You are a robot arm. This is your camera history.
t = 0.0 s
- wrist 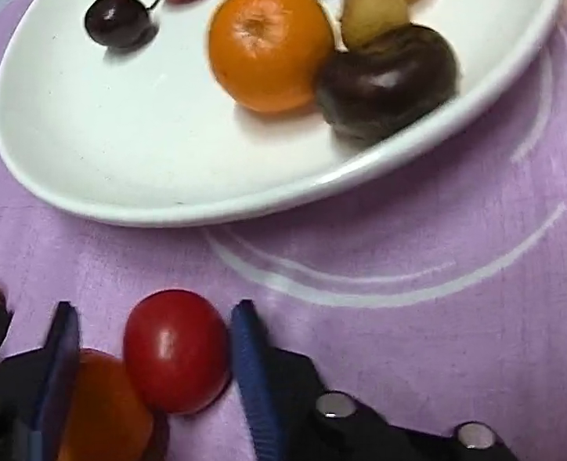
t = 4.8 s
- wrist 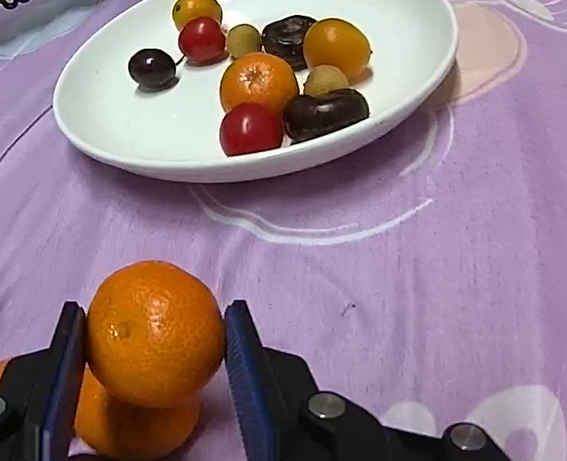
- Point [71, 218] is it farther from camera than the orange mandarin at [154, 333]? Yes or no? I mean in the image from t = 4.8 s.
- Yes
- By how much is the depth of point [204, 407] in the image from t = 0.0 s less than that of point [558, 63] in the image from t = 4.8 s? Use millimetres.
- 129 millimetres
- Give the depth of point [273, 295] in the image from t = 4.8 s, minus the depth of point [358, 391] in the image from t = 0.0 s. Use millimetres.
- 76 millimetres
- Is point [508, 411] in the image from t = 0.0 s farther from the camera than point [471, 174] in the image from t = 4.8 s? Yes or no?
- No
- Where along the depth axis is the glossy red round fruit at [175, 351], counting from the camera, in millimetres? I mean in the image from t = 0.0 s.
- Around 115 millimetres
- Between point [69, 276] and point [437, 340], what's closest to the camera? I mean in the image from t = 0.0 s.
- Point [437, 340]
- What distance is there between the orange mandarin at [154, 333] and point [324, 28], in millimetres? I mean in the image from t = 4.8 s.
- Around 202 millimetres
